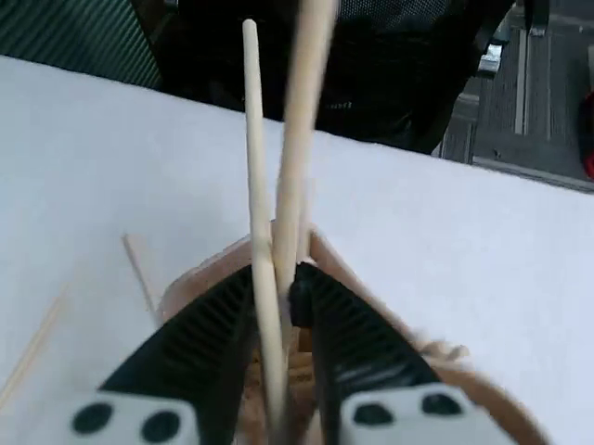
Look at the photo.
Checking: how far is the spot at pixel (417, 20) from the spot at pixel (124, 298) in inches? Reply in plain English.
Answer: Estimated: 19.5 inches.
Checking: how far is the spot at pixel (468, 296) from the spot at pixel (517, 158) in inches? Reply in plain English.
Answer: Estimated: 44.1 inches.
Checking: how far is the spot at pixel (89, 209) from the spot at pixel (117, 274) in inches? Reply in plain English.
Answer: Estimated: 2.8 inches.
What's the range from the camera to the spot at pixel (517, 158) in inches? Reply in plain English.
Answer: That's 50.7 inches.
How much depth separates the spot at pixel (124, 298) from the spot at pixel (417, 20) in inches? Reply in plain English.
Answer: Close to 9.1 inches.
